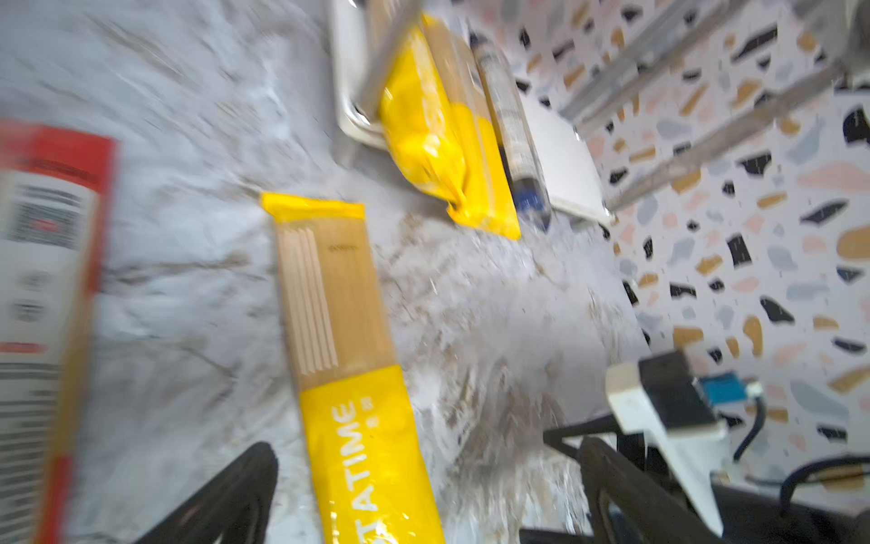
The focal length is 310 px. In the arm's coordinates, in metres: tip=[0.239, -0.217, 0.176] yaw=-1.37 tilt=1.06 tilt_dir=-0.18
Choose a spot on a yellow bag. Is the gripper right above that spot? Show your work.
Yellow bag: pixel (424, 146)
Where the gripper would land: (295, 461)
Offset right in the image ~ 0.032 m
Offset up in the image ~ 0.205 m
Image right, in the arm's axes = (cos(yaw), sin(yaw)) = (cos(-1.37), sin(-1.37)) = (0.199, -0.980)
Image up, in the arm's axes = (-sin(yaw), cos(yaw)) = (0.980, 0.199)
Move = offset right * image right + offset up * image up = 0.032 * (0.199, -0.980) + 0.205 * (0.980, 0.199) = (0.207, 0.009) m
Target = tip + move = (0.239, -0.217) + (0.207, 0.009) = (0.446, -0.208) m
Length of the move = sqrt(0.207**2 + 0.009**2) = 0.207 m
Lined up (within 0.02 m)? 0.207 >= 0.02, so no
